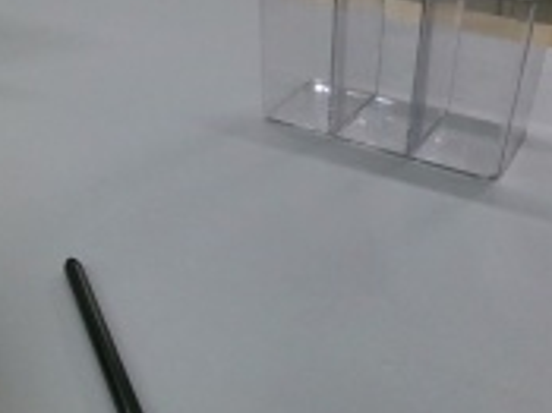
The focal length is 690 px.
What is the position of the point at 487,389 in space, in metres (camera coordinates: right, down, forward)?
(0.067, 0.058, 0.220)

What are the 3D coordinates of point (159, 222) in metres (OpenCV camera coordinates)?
(-0.051, 0.007, 0.293)

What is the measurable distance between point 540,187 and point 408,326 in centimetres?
11.4

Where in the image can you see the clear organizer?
[411, 33]

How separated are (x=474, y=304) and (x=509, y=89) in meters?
0.10

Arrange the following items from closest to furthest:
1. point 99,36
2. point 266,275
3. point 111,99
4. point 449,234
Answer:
1. point 266,275
2. point 449,234
3. point 111,99
4. point 99,36

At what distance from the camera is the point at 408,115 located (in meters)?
0.32

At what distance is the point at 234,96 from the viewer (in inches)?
15.39

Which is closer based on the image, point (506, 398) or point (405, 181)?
point (506, 398)

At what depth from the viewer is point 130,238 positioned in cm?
28.5

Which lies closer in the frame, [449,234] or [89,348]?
[89,348]

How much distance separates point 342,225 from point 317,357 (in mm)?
76

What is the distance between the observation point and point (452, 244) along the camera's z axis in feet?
0.92

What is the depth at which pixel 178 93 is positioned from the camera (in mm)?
397

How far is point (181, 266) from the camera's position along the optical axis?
27.0 centimetres

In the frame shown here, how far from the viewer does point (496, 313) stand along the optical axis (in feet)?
0.81

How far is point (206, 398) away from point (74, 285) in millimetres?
71

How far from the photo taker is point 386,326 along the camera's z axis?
0.798 feet
